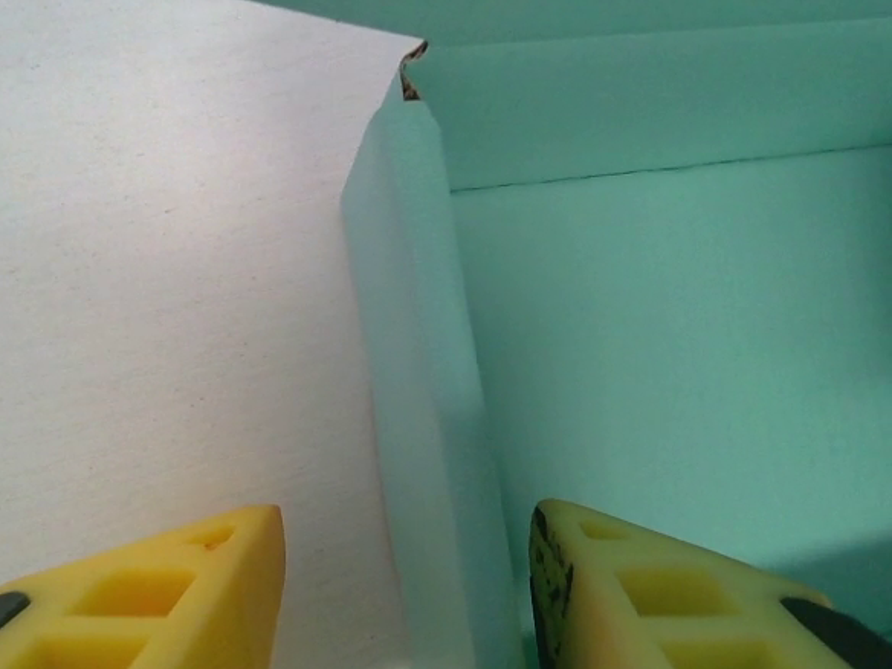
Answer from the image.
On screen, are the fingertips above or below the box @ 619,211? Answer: below
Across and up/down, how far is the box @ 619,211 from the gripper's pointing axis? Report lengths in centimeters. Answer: 4.0 centimeters to the right, 3.9 centimeters up
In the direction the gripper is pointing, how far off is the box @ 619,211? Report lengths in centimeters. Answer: 4.4 centimeters
